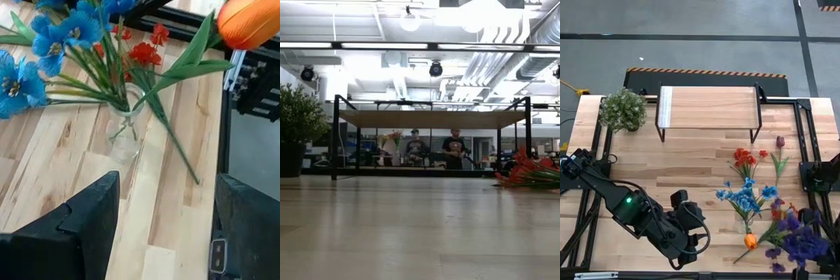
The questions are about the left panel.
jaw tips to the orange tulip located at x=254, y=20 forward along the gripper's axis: 7.7 cm
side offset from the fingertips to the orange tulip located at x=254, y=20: Right: 5.6 cm
